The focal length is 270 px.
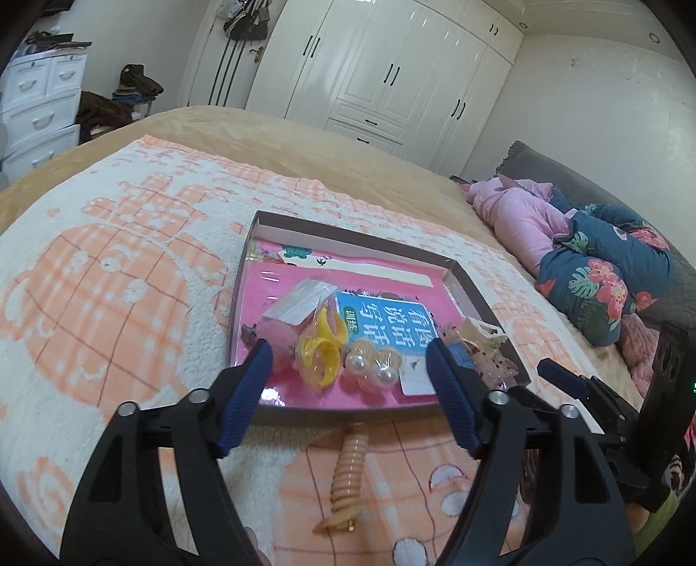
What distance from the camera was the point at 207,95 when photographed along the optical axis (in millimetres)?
2206

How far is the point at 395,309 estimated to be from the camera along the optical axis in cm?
30.2

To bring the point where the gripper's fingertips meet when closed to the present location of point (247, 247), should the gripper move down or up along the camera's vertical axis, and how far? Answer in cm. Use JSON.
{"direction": "up", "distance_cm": 6.3}

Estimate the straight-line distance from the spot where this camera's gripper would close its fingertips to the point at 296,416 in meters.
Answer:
0.061

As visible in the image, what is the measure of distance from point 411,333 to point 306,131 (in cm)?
120.0

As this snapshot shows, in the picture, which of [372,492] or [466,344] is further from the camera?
[466,344]

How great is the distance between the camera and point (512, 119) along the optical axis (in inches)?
77.29

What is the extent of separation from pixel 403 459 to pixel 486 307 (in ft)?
0.782

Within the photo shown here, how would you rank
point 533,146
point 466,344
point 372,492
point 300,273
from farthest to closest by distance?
point 533,146, point 300,273, point 466,344, point 372,492

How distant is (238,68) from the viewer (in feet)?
6.766

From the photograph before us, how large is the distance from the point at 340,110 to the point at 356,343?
2.554m

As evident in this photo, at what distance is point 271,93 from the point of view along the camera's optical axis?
77.50 inches

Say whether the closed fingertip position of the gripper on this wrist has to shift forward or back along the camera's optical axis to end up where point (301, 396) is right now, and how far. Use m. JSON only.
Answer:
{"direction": "forward", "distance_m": 0.052}

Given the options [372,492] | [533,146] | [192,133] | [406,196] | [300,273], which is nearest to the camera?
[372,492]

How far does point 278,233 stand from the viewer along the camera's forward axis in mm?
312

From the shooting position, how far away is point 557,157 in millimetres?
1501

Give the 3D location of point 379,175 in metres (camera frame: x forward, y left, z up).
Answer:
(0.885, -0.111, 0.354)

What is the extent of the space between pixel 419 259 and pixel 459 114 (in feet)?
9.006

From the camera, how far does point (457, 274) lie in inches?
15.29

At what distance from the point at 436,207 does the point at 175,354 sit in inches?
33.22

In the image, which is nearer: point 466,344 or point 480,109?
point 466,344

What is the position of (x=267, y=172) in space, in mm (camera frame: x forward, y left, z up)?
(498, 163, 213)

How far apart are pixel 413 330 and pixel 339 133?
8.183 feet

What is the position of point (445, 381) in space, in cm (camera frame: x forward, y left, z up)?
(9.0, -3.6, -3.9)

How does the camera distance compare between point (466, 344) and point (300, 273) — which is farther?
point (300, 273)

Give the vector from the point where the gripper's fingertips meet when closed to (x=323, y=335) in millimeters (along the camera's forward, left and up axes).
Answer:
(66, 18, -9)

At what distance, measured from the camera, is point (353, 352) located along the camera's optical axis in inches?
7.86
